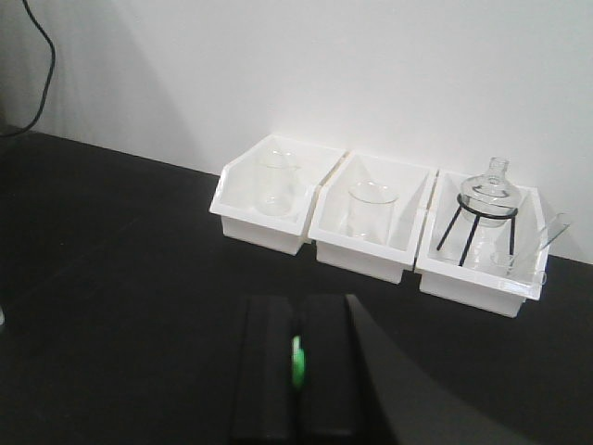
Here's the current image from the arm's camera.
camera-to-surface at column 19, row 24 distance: 972mm
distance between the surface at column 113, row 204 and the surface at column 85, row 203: 47mm
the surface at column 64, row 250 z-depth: 683mm
